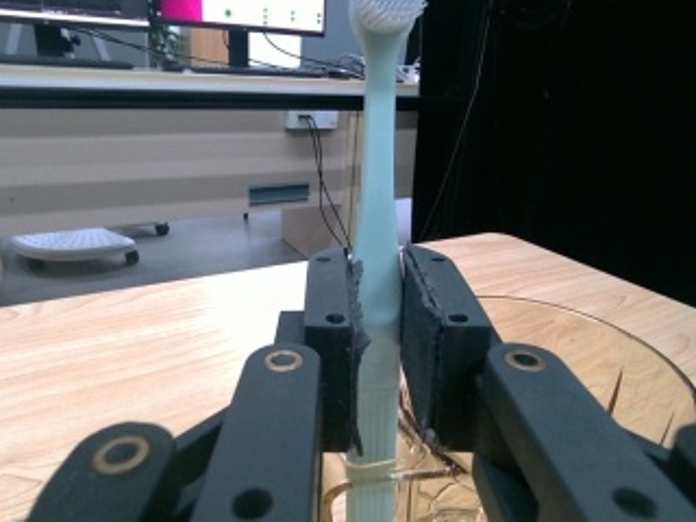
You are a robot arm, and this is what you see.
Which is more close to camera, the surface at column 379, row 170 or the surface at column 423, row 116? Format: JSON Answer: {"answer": "surface at column 379, row 170"}
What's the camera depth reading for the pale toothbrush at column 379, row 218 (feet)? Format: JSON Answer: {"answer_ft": 0.3}
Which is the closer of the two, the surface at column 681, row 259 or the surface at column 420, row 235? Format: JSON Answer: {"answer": "surface at column 681, row 259"}
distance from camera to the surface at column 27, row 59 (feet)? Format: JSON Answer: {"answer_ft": 4.7}
